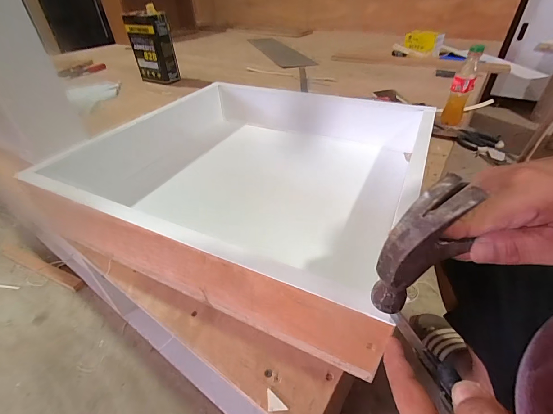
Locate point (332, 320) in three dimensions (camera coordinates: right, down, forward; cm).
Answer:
(5.1, 10.4, 26.0)

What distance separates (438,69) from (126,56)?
63.35 inches

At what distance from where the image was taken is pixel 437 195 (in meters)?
0.169

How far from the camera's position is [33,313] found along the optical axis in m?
0.800

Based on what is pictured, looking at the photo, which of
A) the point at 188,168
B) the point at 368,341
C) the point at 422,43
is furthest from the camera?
the point at 422,43

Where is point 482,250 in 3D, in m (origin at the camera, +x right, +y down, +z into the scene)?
(0.141, 0.030, 0.194)

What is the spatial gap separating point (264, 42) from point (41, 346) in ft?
5.805

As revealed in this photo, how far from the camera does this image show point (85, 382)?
2.166 ft

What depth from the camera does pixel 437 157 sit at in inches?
25.63

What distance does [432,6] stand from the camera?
1513 millimetres

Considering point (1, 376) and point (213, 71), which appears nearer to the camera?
point (1, 376)

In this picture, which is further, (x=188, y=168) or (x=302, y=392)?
(x=188, y=168)

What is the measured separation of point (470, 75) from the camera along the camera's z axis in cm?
70.5

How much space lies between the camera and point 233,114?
2.467 ft

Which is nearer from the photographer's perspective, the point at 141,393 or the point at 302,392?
the point at 302,392

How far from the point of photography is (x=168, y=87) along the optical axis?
3.629 ft

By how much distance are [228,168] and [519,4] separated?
1.871 m

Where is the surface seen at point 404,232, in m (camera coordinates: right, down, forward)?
(0.078, 0.016, 0.174)

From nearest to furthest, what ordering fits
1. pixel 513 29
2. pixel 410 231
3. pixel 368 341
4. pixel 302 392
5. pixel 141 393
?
1. pixel 410 231
2. pixel 368 341
3. pixel 302 392
4. pixel 141 393
5. pixel 513 29

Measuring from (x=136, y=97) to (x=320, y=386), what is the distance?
111.8 cm

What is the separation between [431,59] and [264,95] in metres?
0.947

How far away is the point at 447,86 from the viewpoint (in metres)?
1.049

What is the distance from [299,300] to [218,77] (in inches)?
49.99
